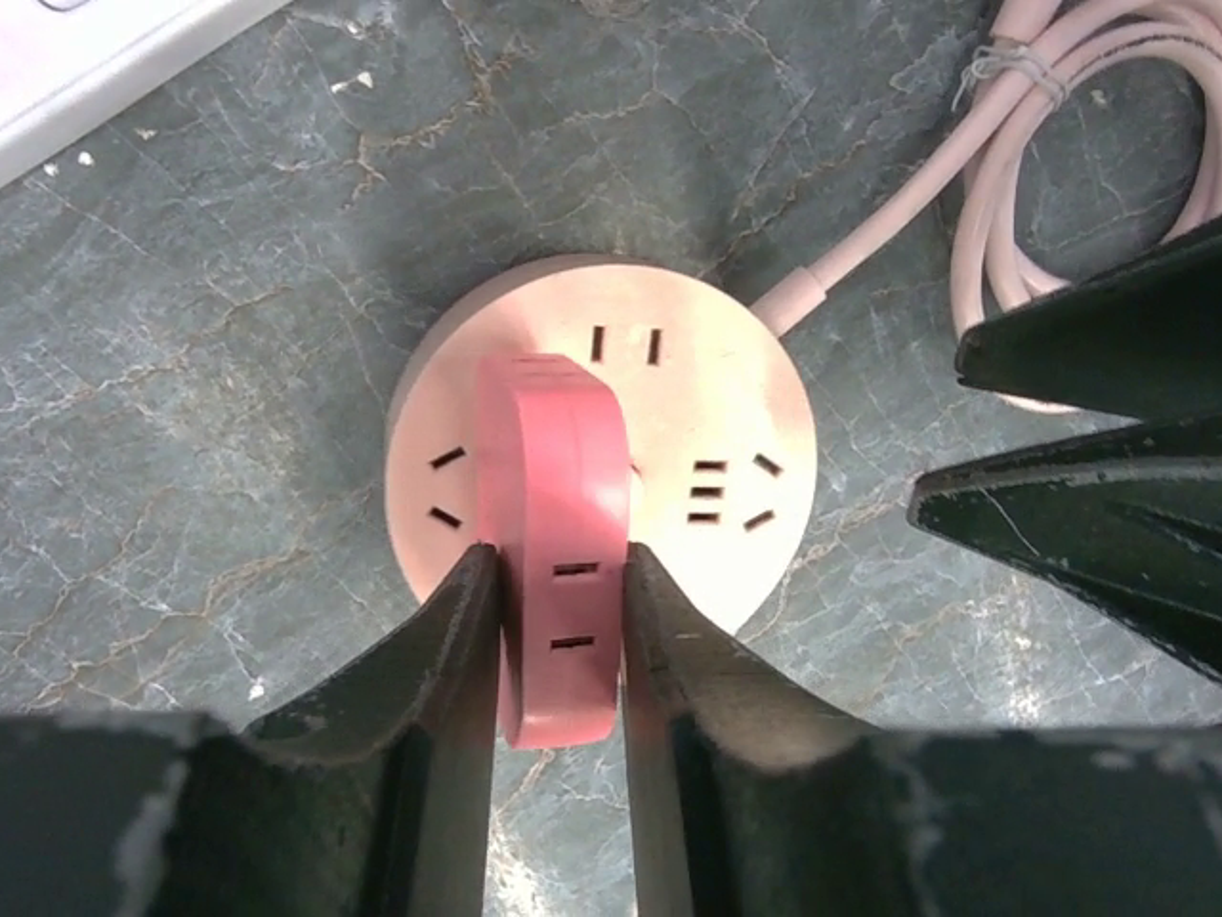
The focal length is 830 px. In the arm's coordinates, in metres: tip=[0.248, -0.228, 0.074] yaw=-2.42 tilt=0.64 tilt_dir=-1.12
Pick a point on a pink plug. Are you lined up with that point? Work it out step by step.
Pink plug: at (560, 430)
Going straight down, the gripper lands at: (559, 564)
Gap right in the picture ≈ -0.003 m
Gap up in the picture ≈ 0.029 m
Picture right, in the arm's axes = (cos(yaw), sin(yaw)) = (cos(-2.42), sin(-2.42)) = (-0.751, -0.661)
Picture up, in the arm's axes = (-sin(yaw), cos(yaw)) = (0.661, -0.751)
Move = gap right * picture right + gap up * picture up = -0.003 * (-0.751, -0.661) + 0.029 * (0.661, -0.751) = (0.021, -0.020) m
Goal = tip + move = (0.248, -0.228) + (0.021, -0.020) = (0.269, -0.248) m
Length of the move = sqrt(0.021^2 + (-0.020)^2) = 0.029 m
Lined up (within 0.02 m)? 0.029 >= 0.02, so no
